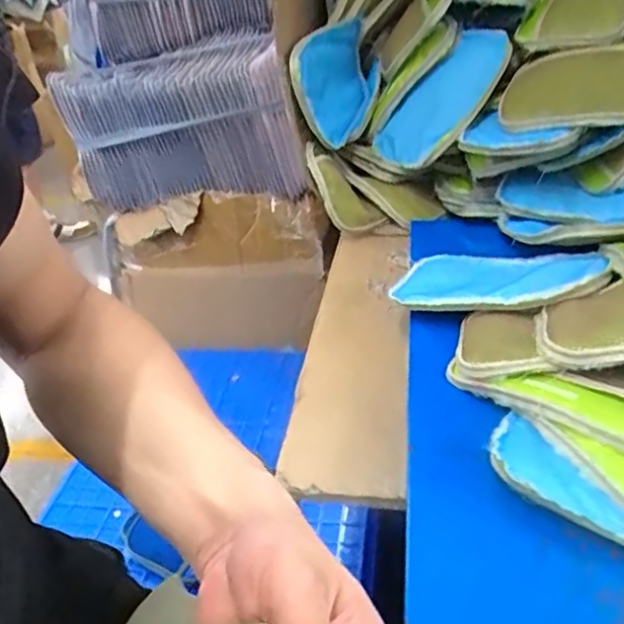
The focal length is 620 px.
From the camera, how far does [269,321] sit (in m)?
1.121

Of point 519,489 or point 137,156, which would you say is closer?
point 519,489

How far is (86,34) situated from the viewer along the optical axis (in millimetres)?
1187

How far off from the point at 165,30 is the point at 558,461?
3.438ft

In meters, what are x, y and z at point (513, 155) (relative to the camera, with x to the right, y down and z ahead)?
(0.219, -0.170, 0.672)

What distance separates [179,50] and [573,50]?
2.297 feet

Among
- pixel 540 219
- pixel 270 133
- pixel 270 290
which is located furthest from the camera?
pixel 270 290

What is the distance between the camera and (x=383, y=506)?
46.5 cm

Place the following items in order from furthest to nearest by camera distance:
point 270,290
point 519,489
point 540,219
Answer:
point 270,290 → point 540,219 → point 519,489

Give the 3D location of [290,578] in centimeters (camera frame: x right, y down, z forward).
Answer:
(-0.8, 10.1, 23.4)

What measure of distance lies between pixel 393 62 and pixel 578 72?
227 mm

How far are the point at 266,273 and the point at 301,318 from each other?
0.106 m

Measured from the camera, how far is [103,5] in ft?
3.700

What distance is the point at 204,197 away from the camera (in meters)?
1.046

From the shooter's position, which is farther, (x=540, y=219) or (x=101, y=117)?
(x=101, y=117)

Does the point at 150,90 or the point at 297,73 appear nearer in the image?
the point at 297,73

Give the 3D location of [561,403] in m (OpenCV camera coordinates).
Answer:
(0.171, 0.063, 0.425)

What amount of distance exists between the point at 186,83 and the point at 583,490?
850mm

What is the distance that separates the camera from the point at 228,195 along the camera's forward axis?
104.3cm

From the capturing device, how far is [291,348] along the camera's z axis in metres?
1.131

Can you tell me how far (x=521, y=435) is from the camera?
44.0 cm

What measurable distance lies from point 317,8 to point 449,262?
421mm

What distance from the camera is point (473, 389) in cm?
48.7
